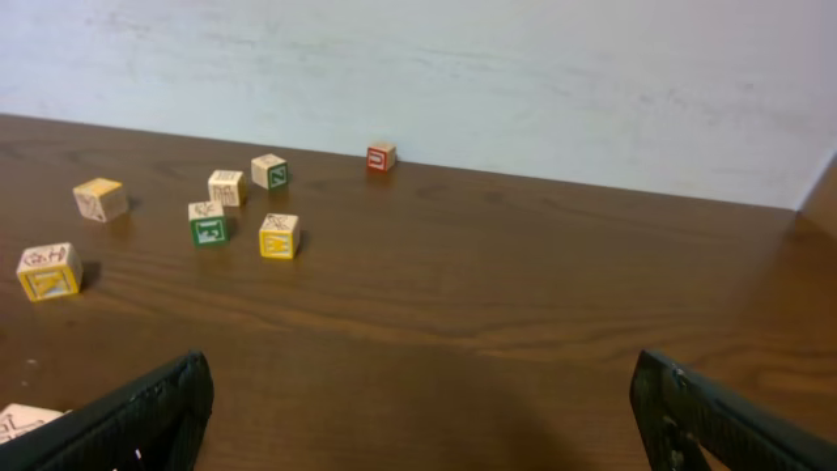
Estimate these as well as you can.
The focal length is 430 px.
How far do the arm's fingertips sit from the whitish block @ (50, 262)? Tell me briefly.
=> The gap is 35.0 centimeters.
